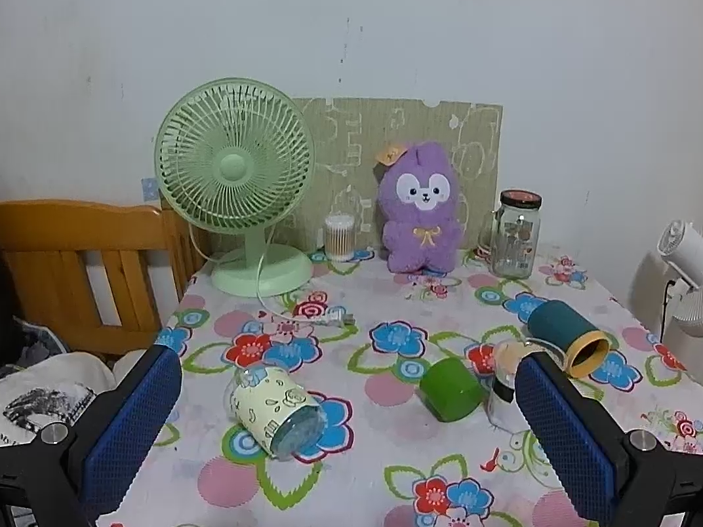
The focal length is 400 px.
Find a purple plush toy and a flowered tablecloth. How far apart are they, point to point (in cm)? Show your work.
Purple plush toy: pixel (420, 214), depth ≈ 65.3 cm
Flowered tablecloth: pixel (342, 510), depth ≈ 27.4 cm
Gap across the image ≈ 28.5 cm
Depth gap = 65.3 − 27.4 = 37.9 cm
Distance = √(gap across the image² + depth gap²) = √(28.5² + 37.9²) = 47.4 cm
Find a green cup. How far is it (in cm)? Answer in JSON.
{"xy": [449, 390], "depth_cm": 35.5}
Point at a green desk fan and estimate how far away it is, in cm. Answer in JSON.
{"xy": [239, 184], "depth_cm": 50.3}
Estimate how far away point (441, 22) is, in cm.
63.3
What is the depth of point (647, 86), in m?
0.664
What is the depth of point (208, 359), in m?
0.460
